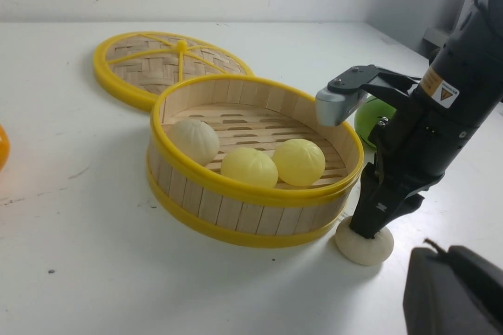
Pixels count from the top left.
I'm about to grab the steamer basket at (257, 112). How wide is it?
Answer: I'd estimate 191 millimeters.
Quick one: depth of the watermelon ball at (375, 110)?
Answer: That's 547 millimeters.
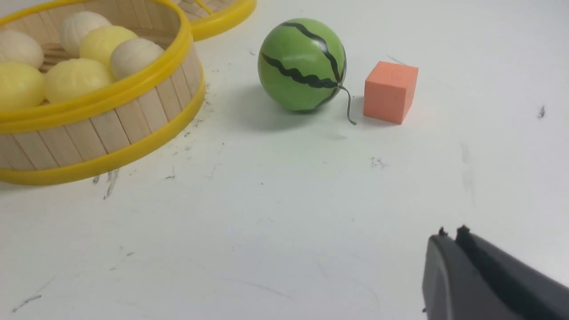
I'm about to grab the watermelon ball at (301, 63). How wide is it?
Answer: I'd estimate 73 millimeters.
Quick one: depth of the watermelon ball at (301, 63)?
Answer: That's 318 millimeters.
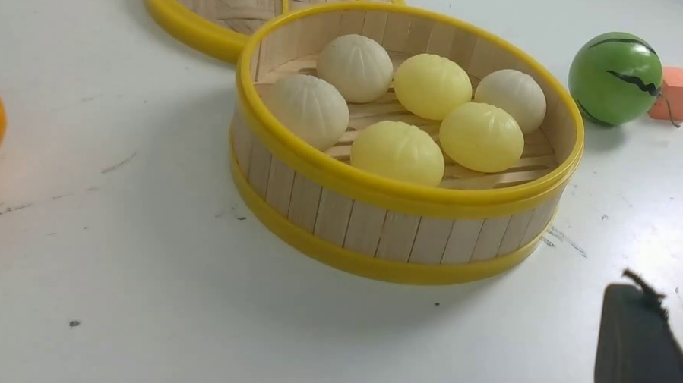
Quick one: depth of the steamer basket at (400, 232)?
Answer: That's 363 millimeters.
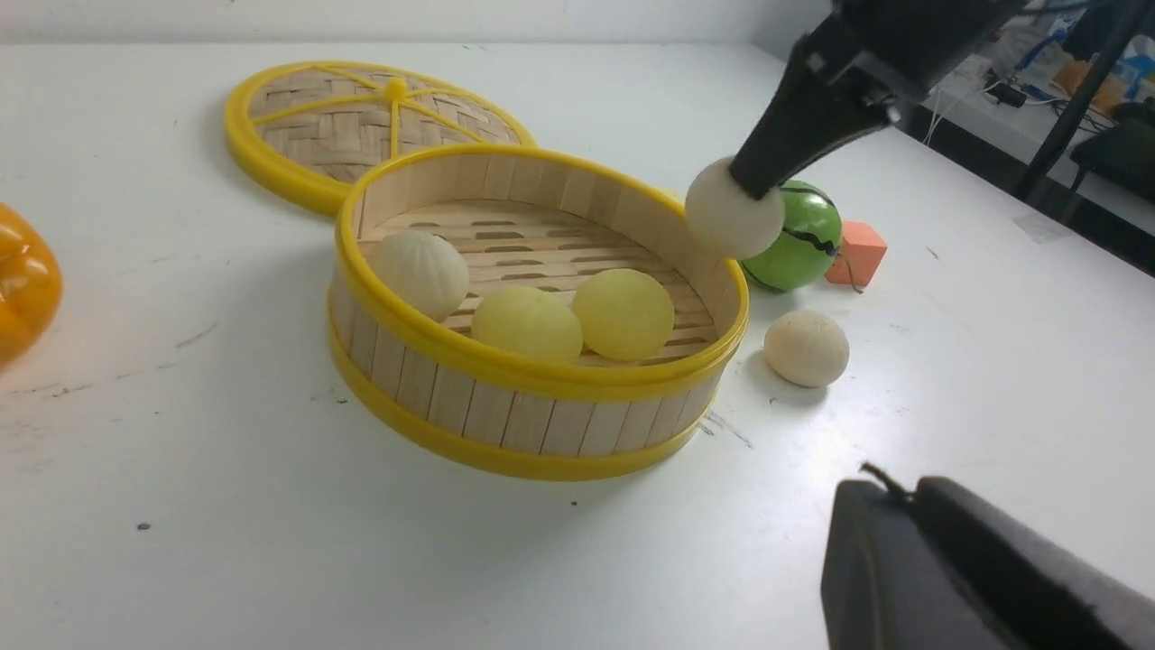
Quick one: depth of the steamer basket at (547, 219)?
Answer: That's 529 millimeters.
